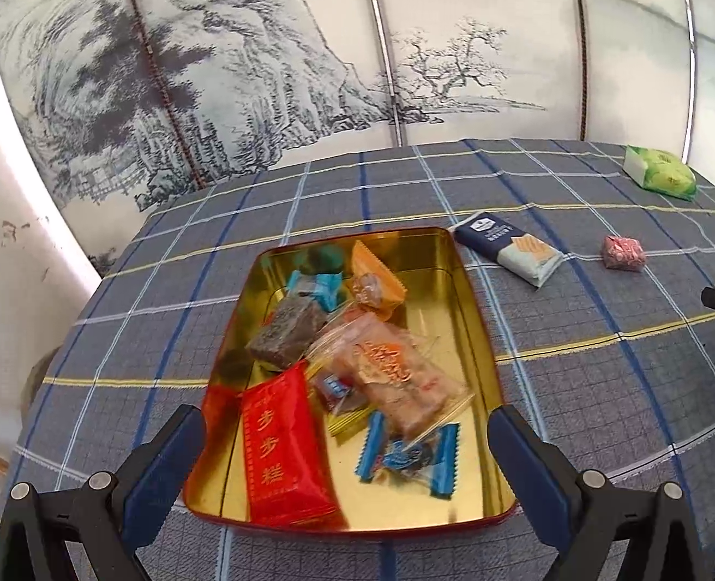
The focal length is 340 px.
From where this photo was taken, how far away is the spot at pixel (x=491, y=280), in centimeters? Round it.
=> Estimated at 30 centimeters.
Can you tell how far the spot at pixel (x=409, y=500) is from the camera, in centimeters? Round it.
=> That's 17 centimeters.
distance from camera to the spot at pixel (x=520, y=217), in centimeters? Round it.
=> 37 centimeters, roughly.
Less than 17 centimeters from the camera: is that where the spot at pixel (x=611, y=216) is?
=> No.
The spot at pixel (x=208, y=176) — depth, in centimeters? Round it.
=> Roughly 73 centimeters from the viewpoint.
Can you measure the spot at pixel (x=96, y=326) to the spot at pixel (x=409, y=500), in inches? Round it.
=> Somewhere around 17 inches.
